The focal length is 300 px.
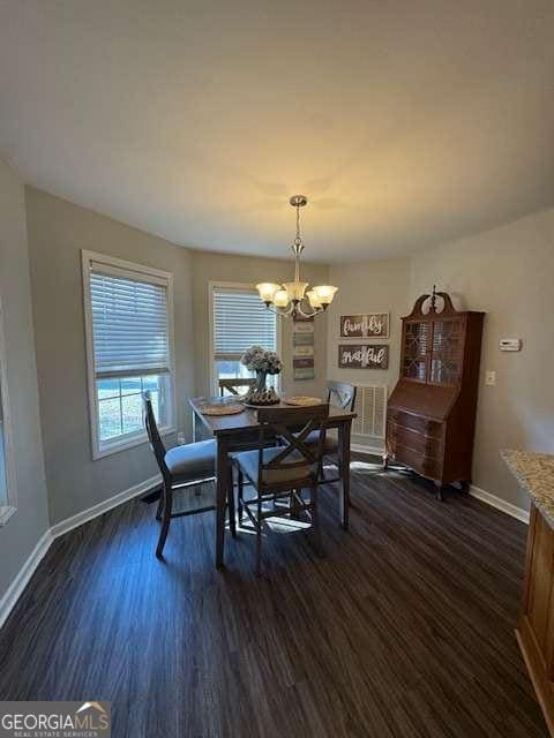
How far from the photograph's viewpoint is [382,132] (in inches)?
58.7

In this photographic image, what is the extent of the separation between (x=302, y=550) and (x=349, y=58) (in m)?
2.64

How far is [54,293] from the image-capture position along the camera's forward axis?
88.6 inches

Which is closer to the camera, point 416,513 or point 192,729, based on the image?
point 192,729

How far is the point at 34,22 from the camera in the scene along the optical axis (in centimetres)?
100

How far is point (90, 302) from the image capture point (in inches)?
97.5

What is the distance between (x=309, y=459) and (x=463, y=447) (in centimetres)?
177

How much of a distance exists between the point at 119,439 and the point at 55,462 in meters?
0.55

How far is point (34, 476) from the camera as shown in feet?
6.77

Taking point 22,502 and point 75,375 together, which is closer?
point 22,502

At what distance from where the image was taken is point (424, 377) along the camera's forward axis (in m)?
3.17

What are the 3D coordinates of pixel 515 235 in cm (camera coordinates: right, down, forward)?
(202, -113, 259)

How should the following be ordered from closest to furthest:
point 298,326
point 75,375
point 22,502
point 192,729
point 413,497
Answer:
point 192,729
point 22,502
point 75,375
point 413,497
point 298,326

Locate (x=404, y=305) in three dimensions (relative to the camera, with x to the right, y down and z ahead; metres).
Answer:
(1.56, -0.79, 3.73)

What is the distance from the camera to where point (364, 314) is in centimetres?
394

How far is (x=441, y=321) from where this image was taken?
2.98m

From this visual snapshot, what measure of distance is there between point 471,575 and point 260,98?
2863 mm

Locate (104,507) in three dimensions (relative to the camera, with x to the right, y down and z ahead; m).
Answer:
(-1.48, 1.20, 2.62)

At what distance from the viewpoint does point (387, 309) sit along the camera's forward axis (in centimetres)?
381

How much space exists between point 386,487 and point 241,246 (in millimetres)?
2958

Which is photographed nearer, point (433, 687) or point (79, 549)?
point (433, 687)

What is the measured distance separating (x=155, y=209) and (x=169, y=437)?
7.26 ft

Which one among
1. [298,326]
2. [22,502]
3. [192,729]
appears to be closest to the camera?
[192,729]
